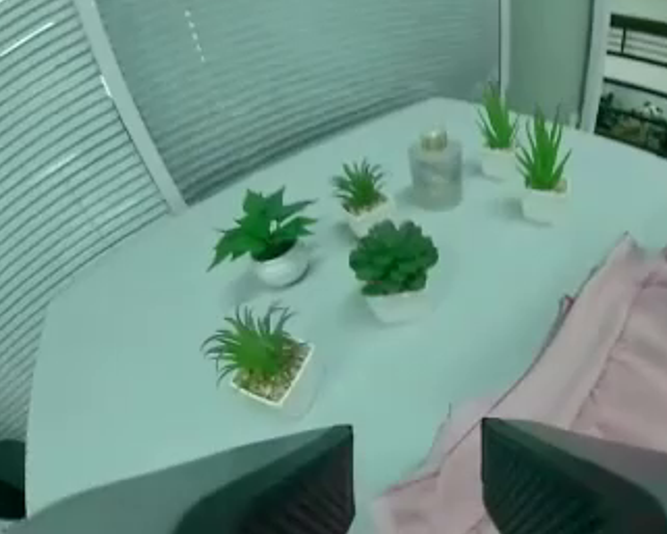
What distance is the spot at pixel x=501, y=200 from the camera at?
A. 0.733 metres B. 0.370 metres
B.

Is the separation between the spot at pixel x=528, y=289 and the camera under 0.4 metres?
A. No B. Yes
B.

